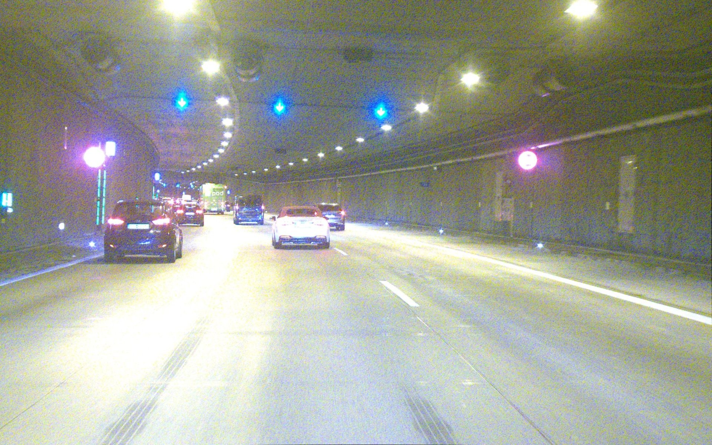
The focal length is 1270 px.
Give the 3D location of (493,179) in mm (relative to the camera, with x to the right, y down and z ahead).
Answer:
(6178, -1701, 56324)

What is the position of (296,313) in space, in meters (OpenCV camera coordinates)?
(-0.78, 1.30, 17.33)

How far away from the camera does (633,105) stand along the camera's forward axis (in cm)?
3530

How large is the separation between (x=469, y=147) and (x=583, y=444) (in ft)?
172

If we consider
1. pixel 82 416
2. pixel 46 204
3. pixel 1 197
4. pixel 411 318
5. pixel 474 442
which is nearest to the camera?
pixel 474 442

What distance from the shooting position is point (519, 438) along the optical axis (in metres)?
8.22

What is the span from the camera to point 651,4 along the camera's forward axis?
20115 millimetres

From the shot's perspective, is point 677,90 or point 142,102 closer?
point 677,90

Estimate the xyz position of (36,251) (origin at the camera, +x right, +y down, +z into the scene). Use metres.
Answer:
(-8.20, 0.87, 32.87)

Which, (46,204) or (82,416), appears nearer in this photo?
(82,416)

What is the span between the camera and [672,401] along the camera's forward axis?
10.0 m

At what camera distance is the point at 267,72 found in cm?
3499

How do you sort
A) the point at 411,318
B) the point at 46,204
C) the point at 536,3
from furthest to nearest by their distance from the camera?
the point at 46,204, the point at 536,3, the point at 411,318

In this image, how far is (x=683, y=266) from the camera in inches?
1141

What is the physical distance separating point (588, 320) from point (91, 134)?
29097mm

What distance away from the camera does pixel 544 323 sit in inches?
642

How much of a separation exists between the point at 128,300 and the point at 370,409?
33.8ft

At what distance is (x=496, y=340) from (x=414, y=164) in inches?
2555

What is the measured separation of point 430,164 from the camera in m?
74.2

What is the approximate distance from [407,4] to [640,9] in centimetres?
408

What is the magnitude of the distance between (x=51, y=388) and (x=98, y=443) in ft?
7.92

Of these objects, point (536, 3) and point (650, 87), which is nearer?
point (536, 3)

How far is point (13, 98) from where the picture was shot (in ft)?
98.8
